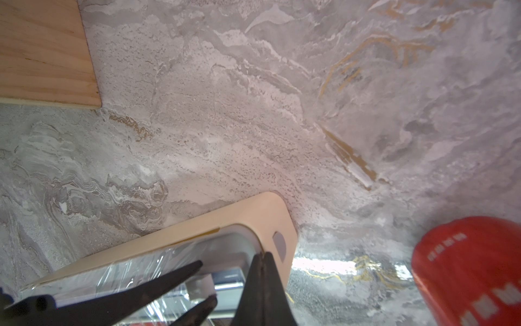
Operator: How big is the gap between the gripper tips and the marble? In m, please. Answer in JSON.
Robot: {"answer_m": 0.11}
